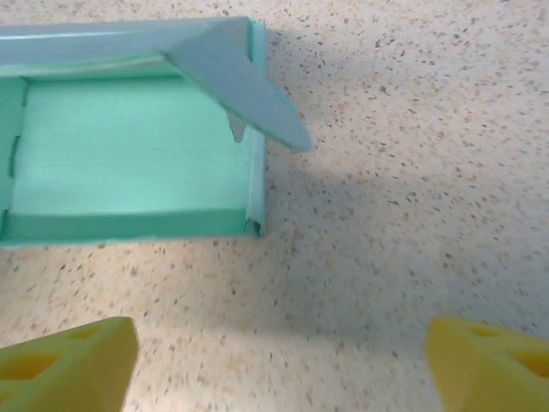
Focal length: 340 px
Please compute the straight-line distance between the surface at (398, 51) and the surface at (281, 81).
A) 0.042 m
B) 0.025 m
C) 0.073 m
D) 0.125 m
C) 0.073 m
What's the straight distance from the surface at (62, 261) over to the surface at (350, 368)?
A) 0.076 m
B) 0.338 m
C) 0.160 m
C) 0.160 m
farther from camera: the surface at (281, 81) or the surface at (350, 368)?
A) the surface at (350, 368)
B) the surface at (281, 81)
B) the surface at (281, 81)
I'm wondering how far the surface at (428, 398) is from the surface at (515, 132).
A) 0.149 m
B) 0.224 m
A) 0.149 m
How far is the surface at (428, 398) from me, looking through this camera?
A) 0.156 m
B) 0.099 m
A) 0.156 m
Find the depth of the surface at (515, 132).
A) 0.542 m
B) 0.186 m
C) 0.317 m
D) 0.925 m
B) 0.186 m
